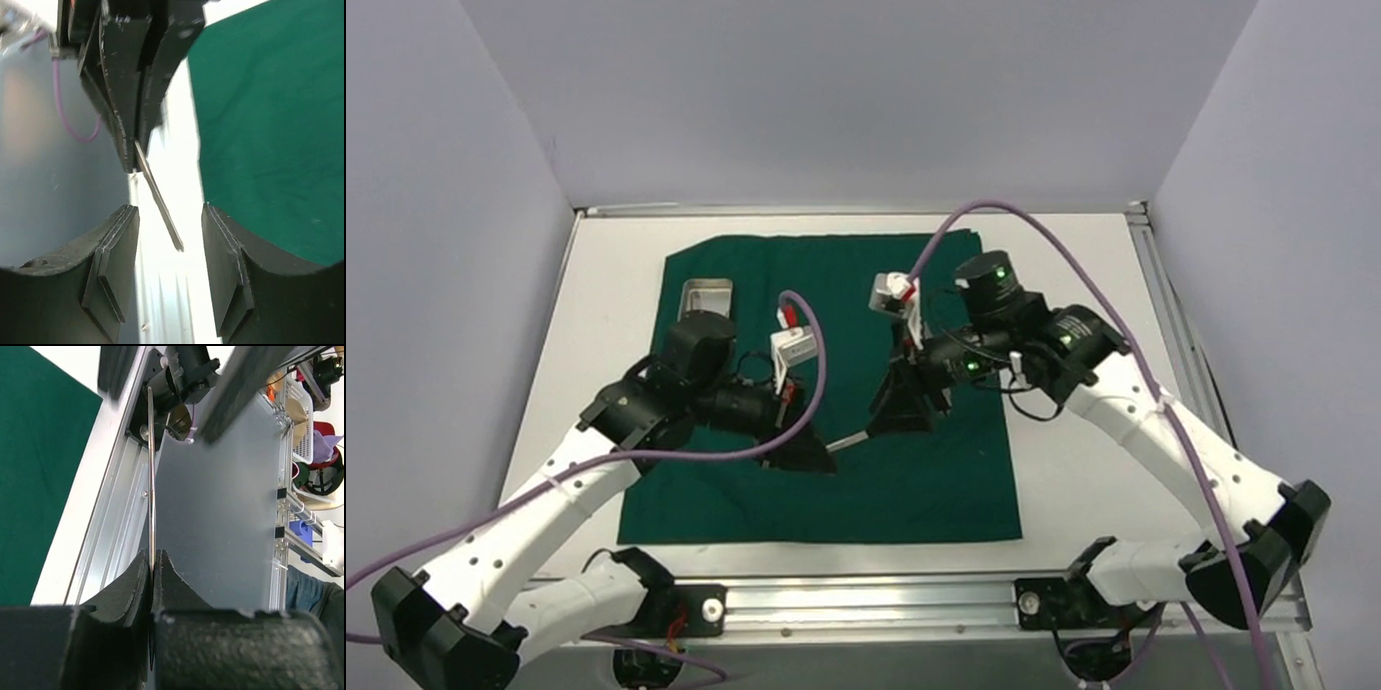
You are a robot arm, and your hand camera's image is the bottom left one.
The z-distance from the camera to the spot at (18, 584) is 0.313 m.
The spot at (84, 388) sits 0.410 m from the camera.
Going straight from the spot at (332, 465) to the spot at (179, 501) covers 1.093 m.
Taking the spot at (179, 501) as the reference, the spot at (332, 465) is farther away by 0.790 m.
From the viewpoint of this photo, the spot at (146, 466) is 0.474 m away.
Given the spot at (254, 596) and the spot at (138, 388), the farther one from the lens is the spot at (254, 596).
